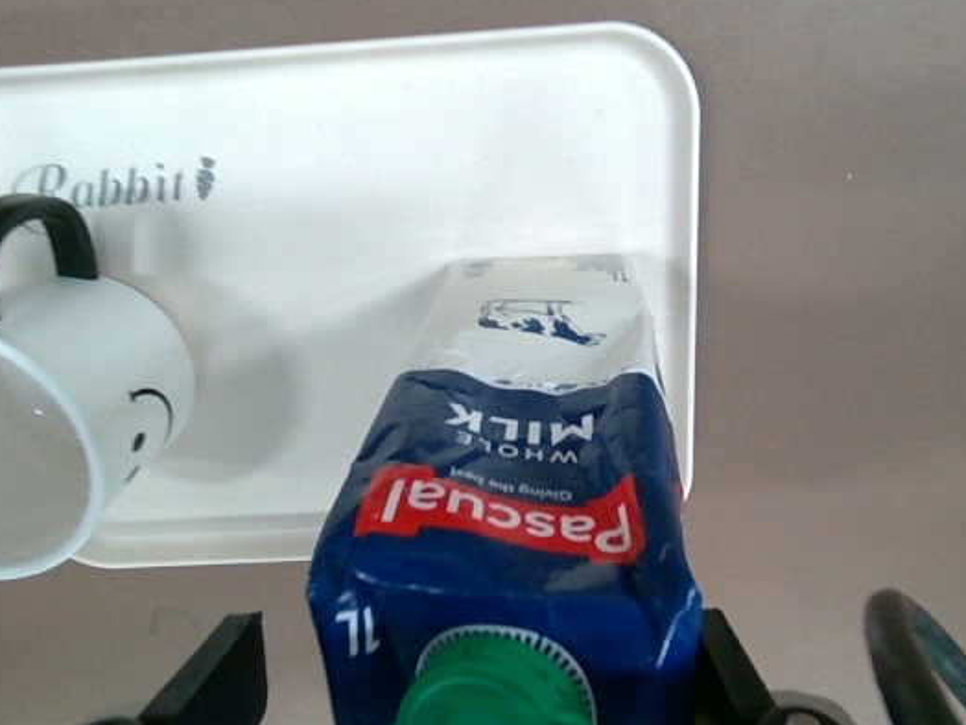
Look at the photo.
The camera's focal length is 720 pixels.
wrist-cam vertical offset from the gripper axis to the tray at 290,192:
Up: 112mm.
TCP delta to the white cup at 61,379:
Left: 130mm; up: 48mm; forward: 61mm.
the tray at 290,192 offset from gripper (L/R):
Left: 80mm.
the tray at 290,192 forward separation from the fingertips along the gripper's axis:
132mm.
